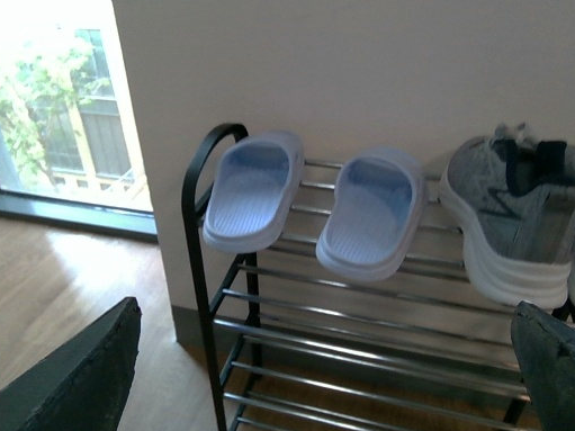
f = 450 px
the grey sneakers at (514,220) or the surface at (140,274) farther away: the surface at (140,274)
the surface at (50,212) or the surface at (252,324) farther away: the surface at (50,212)
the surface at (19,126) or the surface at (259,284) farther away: the surface at (19,126)
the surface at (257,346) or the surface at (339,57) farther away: the surface at (257,346)
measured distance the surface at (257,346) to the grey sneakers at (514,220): 60.7 cm
